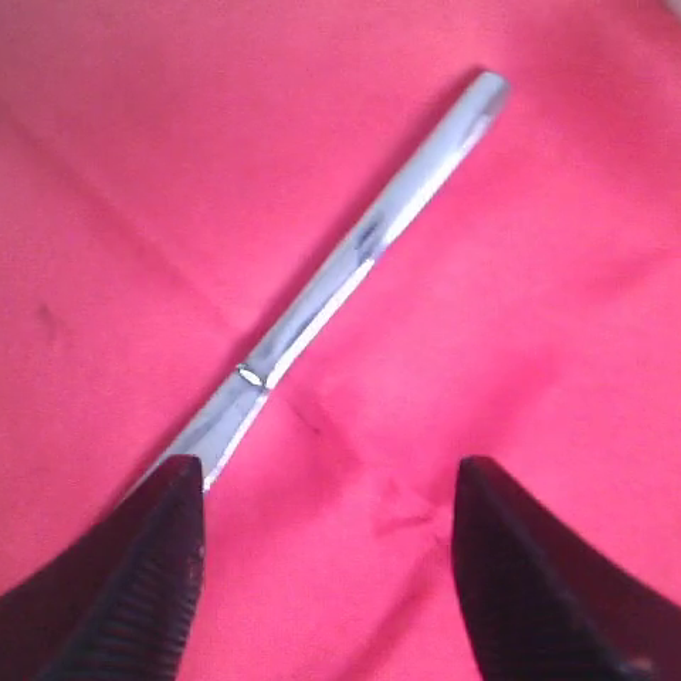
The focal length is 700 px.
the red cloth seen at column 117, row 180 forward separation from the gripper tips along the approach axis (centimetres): 10
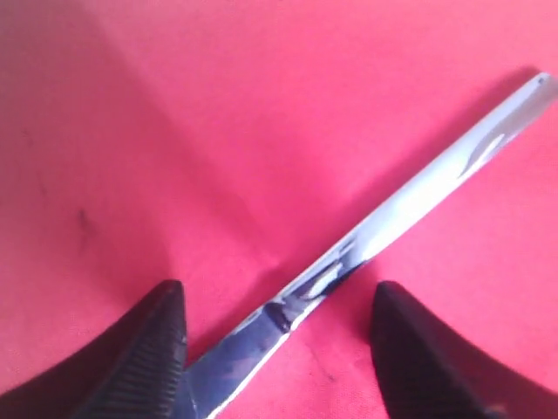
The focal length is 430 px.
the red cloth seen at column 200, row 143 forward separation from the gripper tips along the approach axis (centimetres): 2
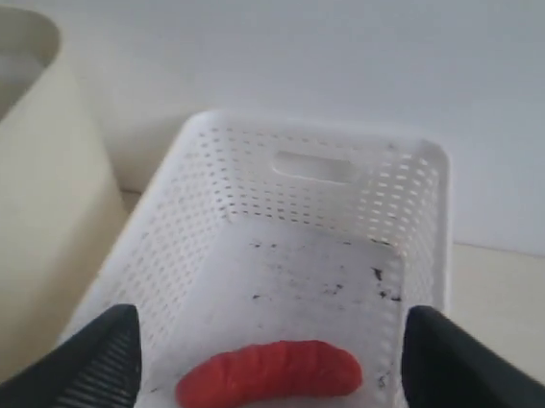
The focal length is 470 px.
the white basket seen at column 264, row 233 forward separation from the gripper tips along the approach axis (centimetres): 19
